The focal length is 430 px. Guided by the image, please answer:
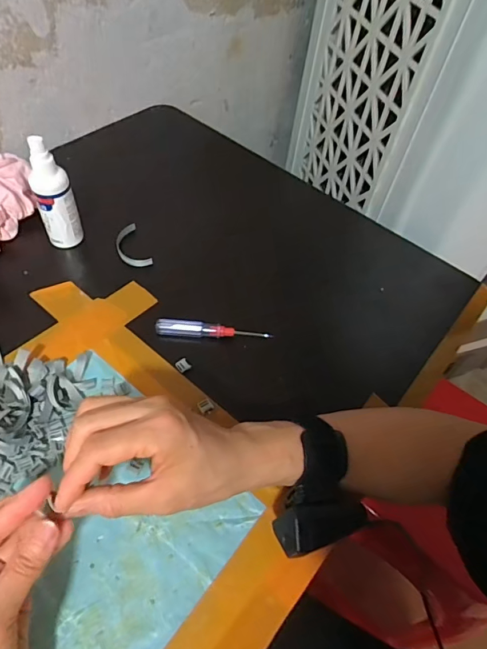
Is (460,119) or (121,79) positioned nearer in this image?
(460,119)

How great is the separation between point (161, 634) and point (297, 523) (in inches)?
4.88

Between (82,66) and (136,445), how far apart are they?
1.871 ft

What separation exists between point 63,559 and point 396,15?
76.2cm

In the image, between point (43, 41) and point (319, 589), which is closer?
point (43, 41)

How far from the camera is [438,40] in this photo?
1.778 ft

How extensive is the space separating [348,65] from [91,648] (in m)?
0.840

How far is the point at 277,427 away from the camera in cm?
33.4

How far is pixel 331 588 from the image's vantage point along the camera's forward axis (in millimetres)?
841

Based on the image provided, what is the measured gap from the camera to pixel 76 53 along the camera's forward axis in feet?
1.899

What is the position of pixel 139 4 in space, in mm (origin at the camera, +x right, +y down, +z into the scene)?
(-147, -453, 605)

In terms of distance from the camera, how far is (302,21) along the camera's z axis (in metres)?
0.895

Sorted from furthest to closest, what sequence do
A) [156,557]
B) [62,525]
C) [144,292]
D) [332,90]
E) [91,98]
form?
[332,90] > [91,98] > [144,292] > [156,557] > [62,525]

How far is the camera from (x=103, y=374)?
0.417 metres

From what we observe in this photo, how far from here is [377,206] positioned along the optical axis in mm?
739

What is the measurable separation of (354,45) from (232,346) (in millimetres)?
574

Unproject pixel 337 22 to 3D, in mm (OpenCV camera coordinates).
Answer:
(160, -514, 729)

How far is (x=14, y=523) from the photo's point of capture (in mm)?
257

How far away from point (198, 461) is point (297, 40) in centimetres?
95.9

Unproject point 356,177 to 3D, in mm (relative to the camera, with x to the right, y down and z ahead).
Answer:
(206, -268, 782)

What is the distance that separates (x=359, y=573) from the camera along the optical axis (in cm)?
81.5

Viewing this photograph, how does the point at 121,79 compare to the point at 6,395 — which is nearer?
the point at 6,395

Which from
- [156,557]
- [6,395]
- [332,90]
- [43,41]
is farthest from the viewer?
[332,90]
